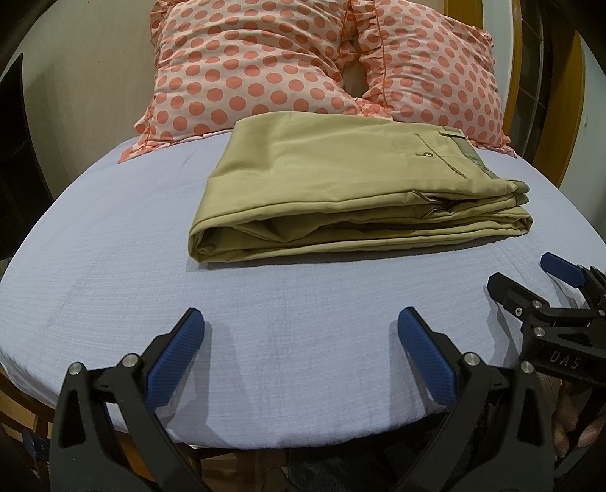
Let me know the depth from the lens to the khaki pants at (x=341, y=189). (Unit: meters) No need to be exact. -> 0.14
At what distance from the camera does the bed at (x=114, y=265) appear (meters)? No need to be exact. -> 0.14
